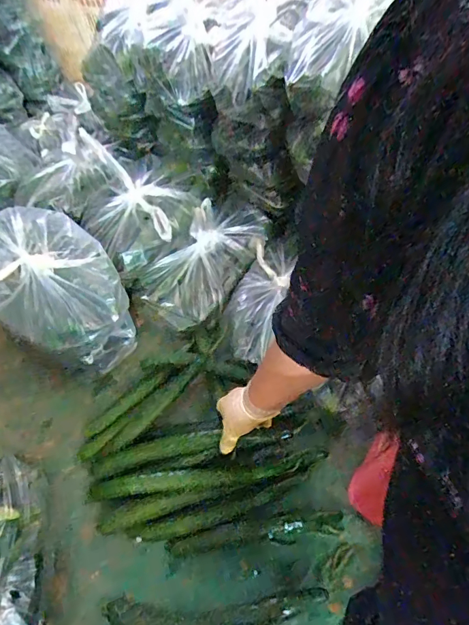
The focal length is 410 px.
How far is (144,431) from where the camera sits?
723 mm

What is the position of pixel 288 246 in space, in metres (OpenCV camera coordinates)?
(0.118, -0.141, 0.905)

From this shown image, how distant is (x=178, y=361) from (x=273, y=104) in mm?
529

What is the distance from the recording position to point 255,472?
681mm

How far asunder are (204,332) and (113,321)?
184 millimetres

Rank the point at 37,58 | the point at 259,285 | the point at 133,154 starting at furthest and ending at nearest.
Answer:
the point at 37,58 > the point at 133,154 > the point at 259,285

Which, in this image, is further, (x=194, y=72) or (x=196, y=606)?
(x=194, y=72)

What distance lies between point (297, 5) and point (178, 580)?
1078 millimetres

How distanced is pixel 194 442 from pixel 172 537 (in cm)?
15.1

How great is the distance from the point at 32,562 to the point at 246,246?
0.71 m

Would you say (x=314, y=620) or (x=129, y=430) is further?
(x=129, y=430)

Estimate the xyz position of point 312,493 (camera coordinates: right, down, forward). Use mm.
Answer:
(132, 308, 677)

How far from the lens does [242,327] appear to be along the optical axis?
2.665ft

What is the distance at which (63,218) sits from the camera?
0.80 meters

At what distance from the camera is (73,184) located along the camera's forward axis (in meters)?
1.00

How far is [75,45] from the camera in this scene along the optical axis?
1528 mm

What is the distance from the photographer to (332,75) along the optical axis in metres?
0.70

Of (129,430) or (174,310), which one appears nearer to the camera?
(129,430)

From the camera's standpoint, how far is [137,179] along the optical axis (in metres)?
0.94

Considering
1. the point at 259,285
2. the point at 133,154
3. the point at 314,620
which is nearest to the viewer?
the point at 314,620

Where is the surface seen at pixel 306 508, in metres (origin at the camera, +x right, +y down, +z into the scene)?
(0.121, 0.330, 0.667)

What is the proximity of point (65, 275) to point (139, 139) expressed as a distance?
541 mm

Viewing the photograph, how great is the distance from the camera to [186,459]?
26.06 inches
